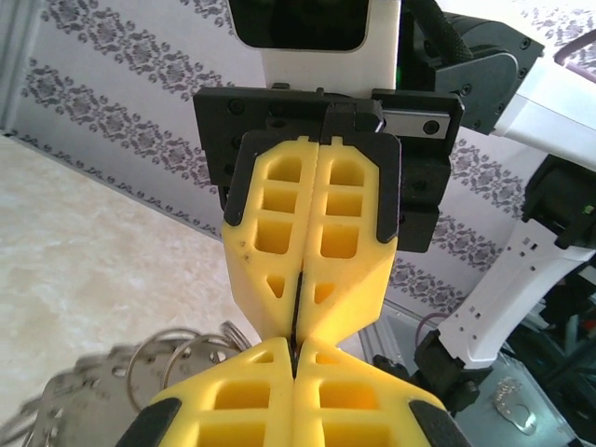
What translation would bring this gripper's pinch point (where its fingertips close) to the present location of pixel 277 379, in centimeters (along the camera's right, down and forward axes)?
(-0.4, -0.4, -2.2)

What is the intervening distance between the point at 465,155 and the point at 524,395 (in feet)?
1.796

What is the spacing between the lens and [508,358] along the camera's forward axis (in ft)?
3.106

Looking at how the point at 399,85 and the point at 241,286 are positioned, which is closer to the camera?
the point at 241,286

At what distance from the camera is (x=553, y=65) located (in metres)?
0.231

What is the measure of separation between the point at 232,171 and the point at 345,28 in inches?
2.90

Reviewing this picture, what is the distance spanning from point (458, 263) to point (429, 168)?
739 mm

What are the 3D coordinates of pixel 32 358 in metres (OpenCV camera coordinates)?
(-0.234, 0.119, 0.327)

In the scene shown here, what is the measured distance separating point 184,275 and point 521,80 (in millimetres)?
460

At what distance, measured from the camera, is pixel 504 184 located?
728 mm

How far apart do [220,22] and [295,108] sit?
54.4 cm

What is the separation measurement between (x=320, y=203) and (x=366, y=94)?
63 mm

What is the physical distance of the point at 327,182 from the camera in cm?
11.2

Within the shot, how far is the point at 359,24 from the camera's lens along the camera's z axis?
0.113m

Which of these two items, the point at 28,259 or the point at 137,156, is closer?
the point at 28,259

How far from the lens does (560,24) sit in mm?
599

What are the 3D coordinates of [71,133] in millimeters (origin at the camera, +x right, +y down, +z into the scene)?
(-398, -168, 655)

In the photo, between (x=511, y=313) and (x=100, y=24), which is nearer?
(x=511, y=313)

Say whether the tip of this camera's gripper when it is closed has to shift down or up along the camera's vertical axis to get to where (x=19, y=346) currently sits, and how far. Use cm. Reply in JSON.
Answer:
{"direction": "down", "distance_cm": 7.5}

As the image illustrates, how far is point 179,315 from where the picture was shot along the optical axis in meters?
0.467

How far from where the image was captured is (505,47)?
0.207 metres

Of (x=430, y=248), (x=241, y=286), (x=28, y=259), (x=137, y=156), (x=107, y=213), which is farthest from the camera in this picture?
(x=430, y=248)

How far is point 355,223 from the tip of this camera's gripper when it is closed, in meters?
0.041

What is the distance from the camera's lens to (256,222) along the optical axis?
107 mm

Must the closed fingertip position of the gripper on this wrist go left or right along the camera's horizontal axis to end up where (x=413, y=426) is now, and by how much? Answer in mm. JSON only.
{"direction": "right", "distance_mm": 18}

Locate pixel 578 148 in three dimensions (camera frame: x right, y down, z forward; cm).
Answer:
(22.6, -6.1, 28.5)

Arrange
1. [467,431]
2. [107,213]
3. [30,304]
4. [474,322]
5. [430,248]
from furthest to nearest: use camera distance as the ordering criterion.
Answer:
[430,248], [467,431], [107,213], [474,322], [30,304]
